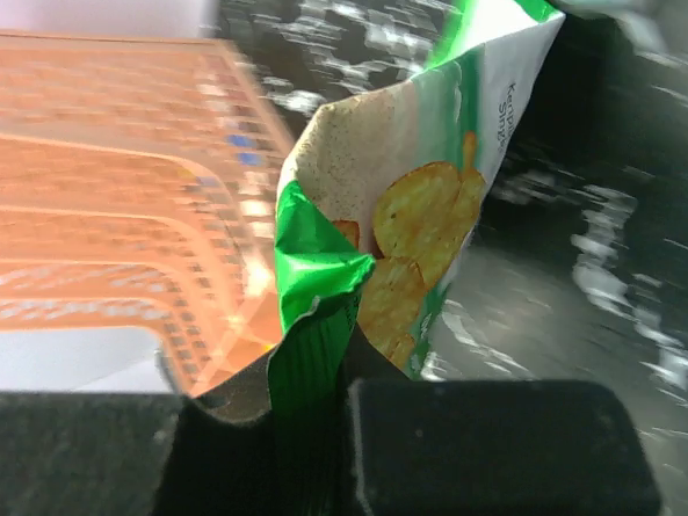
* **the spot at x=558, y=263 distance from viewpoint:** 260mm
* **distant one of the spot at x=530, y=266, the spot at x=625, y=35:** the spot at x=530, y=266
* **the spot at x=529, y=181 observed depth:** 261mm
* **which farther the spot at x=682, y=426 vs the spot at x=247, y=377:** the spot at x=682, y=426
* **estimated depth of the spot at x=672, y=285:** 218mm
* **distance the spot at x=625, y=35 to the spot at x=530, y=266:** 127mm
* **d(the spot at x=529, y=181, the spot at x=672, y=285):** 90mm
